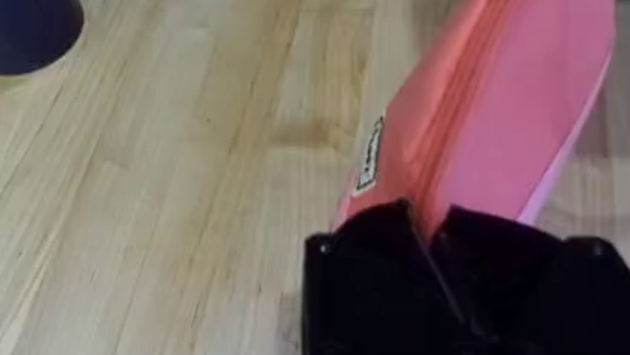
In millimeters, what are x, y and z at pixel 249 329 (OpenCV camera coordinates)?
(-31, 70, 255)

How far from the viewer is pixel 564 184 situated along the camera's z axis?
0.295m

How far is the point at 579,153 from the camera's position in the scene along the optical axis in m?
0.304

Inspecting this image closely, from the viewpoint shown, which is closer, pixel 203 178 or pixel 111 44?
pixel 203 178

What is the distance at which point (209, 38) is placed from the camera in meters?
0.329

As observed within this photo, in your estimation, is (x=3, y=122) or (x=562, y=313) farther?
(x=3, y=122)

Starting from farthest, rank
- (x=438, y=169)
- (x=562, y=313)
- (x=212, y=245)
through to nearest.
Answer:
(x=212, y=245) > (x=438, y=169) > (x=562, y=313)

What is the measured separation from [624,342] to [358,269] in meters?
0.058

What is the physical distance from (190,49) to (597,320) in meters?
0.268

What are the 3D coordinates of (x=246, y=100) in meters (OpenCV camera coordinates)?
(-0.039, -0.043, 0.310)

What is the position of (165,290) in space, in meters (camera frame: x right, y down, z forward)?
(-0.071, 0.054, 0.261)

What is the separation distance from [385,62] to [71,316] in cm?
21.6

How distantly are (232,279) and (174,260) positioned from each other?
0.100 ft

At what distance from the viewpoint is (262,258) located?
0.885 feet

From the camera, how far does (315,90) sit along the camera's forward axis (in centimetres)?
31.5

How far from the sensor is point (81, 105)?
1.000 feet

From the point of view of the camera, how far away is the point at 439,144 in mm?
189

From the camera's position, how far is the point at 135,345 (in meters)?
0.249

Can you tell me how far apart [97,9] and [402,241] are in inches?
10.72

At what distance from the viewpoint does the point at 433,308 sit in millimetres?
124

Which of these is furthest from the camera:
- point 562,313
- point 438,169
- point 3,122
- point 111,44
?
point 111,44

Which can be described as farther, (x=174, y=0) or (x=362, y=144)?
(x=174, y=0)

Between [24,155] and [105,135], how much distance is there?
0.043 m
